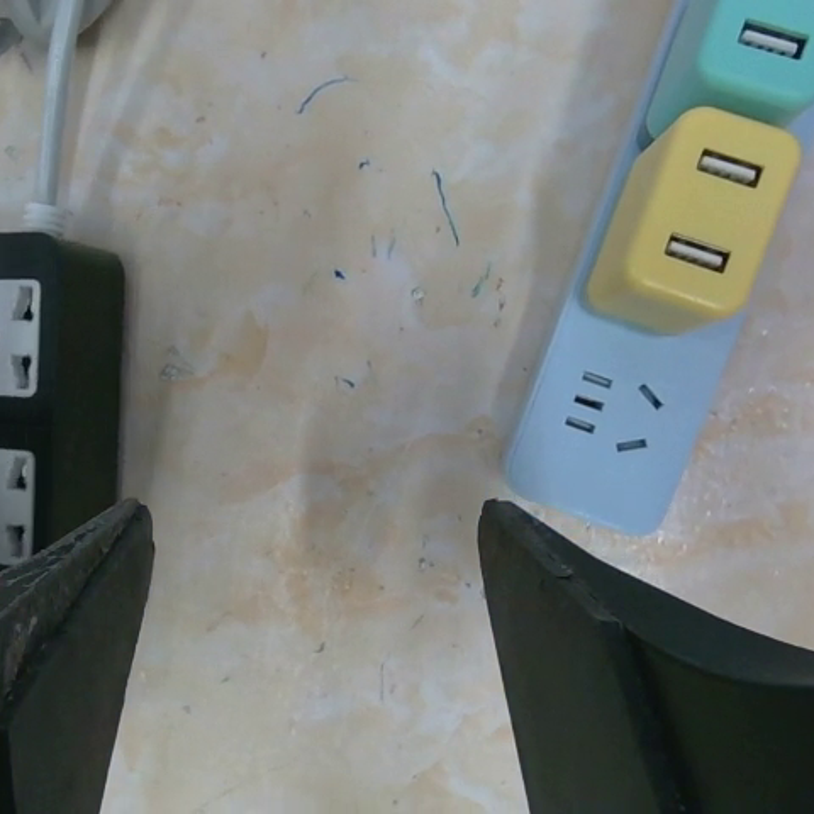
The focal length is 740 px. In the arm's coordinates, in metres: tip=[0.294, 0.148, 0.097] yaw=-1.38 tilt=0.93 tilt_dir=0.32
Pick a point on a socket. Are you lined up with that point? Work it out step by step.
Socket: pixel (580, 470)
Spot straight below the gripper: (369, 491)
Error right in the picture ≈ 0.060 m
Error up in the picture ≈ 0.008 m
Picture right, in the arm's axes = (cos(yaw), sin(yaw)) = (cos(-1.38), sin(-1.38)) = (0.190, -0.982)
Picture up, in the arm's axes = (-sin(yaw), cos(yaw)) = (0.982, 0.190)
Move = error right * picture right + error up * picture up = 0.060 * (0.190, -0.982) + 0.008 * (0.982, 0.190) = (0.019, -0.057) m
New position = tip + move = (0.294, 0.148) + (0.019, -0.057) = (0.313, 0.091) m
Distance to move = sqrt(0.019^2 + (-0.057)^2) = 0.060 m
Lined up (within 0.02 m)? 0.060 >= 0.02, so no
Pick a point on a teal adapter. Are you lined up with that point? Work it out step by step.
Teal adapter: pixel (755, 46)
Spot straight below the gripper: (369, 491)
Error right in the picture ≈ 0.086 m
Error up in the picture ≈ 0.093 m
Picture right, in the arm's axes = (cos(yaw), sin(yaw)) = (cos(-1.38), sin(-1.38)) = (0.190, -0.982)
Picture up, in the arm's axes = (-sin(yaw), cos(yaw)) = (0.982, 0.190)
Move = error right * picture right + error up * picture up = 0.086 * (0.190, -0.982) + 0.093 * (0.982, 0.190) = (0.108, -0.067) m
New position = tip + move = (0.294, 0.148) + (0.108, -0.067) = (0.402, 0.081) m
Distance to move = sqrt(0.108^2 + (-0.067)^2) = 0.127 m
Lined up (within 0.02 m)? 0.127 >= 0.02, so no
